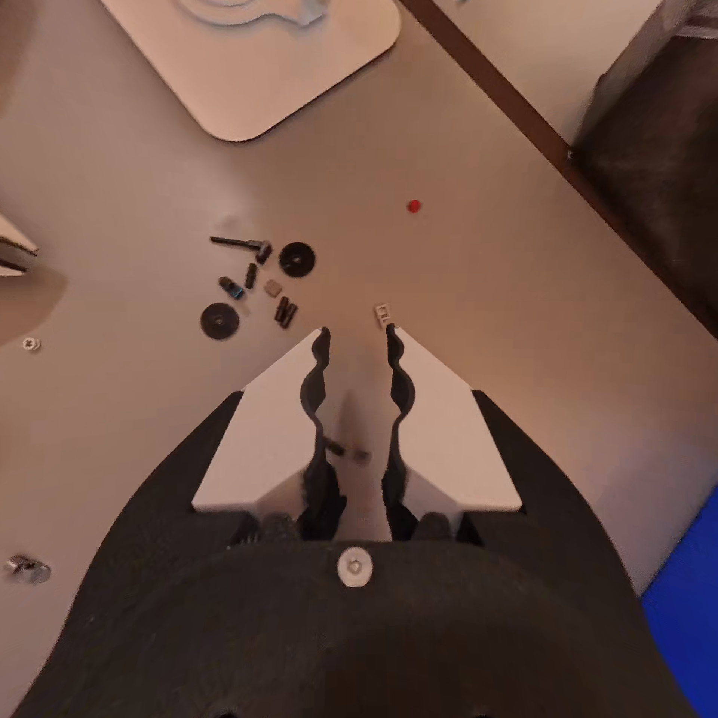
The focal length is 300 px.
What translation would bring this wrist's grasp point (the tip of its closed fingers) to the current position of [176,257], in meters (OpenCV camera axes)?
(-0.121, -0.053, 0.047)

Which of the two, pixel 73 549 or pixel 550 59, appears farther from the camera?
pixel 550 59

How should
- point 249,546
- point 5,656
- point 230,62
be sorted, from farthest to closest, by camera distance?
1. point 230,62
2. point 5,656
3. point 249,546

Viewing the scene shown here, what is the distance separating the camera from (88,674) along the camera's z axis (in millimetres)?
40

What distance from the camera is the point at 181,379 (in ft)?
0.623

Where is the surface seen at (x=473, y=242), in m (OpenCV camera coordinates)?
(0.078, -0.080, 0.205)

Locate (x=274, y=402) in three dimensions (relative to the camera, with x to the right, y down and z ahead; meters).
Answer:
(-0.025, 0.013, 0.088)

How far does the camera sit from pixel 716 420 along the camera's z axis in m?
0.192

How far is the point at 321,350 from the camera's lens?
4.67 inches

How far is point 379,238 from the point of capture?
204 mm

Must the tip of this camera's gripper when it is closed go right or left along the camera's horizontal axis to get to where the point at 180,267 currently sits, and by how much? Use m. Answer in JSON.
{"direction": "left", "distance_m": 0.118}

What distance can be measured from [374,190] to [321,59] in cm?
10.5

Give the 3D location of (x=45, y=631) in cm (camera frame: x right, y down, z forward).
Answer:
(-17.7, 15.4, 17.0)

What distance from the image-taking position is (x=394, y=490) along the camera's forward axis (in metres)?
0.077

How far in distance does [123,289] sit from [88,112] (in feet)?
0.438

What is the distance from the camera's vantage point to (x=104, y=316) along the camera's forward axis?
0.635 feet

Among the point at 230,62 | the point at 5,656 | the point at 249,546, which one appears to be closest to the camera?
the point at 249,546

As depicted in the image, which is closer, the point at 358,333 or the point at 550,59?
the point at 358,333

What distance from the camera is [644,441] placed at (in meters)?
0.190

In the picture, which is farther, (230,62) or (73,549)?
(230,62)

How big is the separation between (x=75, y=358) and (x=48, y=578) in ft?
0.419

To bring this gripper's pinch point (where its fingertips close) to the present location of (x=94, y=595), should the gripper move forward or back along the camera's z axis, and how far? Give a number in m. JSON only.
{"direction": "back", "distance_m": 0.103}

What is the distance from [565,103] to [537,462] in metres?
0.279

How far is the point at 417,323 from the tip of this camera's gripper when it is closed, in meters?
0.060

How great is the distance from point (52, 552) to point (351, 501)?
0.578 feet

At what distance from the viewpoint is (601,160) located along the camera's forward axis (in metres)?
0.197

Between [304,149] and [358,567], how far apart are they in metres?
0.245
